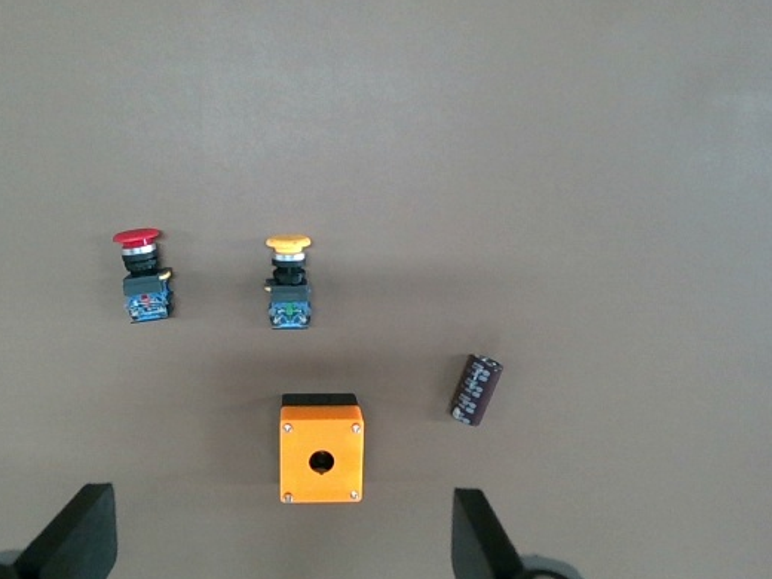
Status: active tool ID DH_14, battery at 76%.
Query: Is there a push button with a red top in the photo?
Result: Yes, there is a push button with a red top.
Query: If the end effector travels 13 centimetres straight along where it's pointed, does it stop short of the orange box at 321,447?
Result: Yes.
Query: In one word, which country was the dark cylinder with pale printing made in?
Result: Unknown
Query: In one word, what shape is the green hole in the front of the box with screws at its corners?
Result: Round, but the hole is black, not green.
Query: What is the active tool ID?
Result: It is DH_14.
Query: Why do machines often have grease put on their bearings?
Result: Grease reduces friction and wear between the moving parts.
